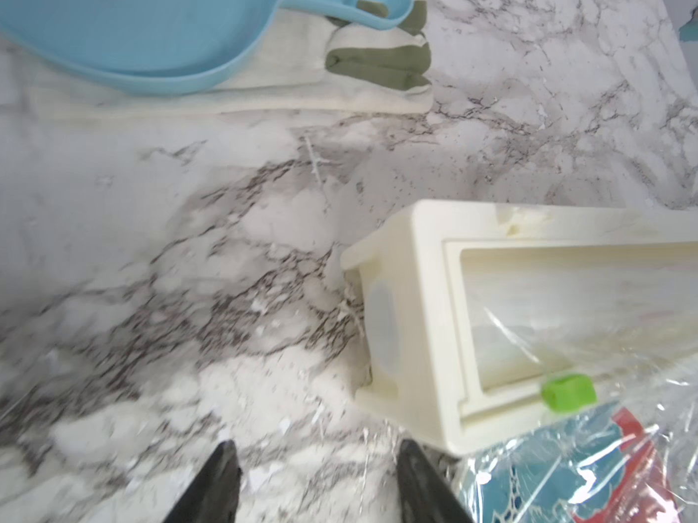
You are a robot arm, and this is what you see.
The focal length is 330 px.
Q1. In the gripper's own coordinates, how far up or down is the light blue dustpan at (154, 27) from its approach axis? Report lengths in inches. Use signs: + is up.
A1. 4.4

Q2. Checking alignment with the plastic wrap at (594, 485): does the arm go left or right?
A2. right

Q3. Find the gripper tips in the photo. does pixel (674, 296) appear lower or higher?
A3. Higher

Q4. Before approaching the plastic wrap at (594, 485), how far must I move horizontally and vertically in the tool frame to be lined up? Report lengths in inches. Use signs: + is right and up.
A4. 7.6, -5.6

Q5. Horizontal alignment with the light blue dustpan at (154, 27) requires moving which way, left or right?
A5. left

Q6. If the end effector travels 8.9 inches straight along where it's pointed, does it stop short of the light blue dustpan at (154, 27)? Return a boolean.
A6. False

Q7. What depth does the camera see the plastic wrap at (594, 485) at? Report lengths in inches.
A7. 9.1

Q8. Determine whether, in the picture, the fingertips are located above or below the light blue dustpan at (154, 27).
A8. Below

